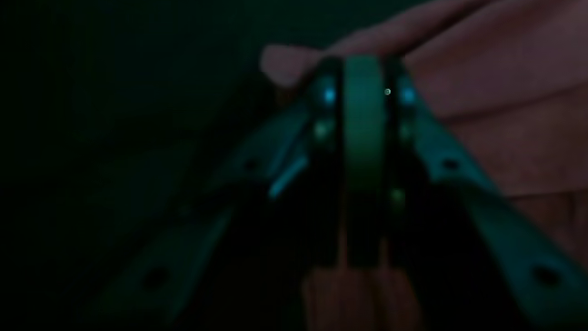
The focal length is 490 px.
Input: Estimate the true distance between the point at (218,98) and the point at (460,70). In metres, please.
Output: 0.131 m.
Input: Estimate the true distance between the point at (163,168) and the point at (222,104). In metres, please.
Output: 0.045 m.
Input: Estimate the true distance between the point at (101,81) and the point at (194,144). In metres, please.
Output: 0.057 m.
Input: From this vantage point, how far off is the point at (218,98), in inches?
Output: 10.7 in.
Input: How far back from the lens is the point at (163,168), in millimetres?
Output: 269 mm.
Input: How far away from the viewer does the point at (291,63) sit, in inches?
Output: 10.4 in.
